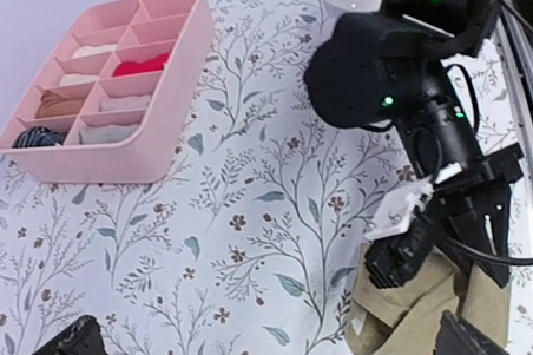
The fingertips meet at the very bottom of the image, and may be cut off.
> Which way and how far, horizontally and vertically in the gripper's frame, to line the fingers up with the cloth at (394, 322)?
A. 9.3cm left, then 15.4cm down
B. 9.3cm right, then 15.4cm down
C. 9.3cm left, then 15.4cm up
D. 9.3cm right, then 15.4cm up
B. 9.3cm right, then 15.4cm down
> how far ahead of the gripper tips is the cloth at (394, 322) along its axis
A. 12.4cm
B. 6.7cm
A. 12.4cm
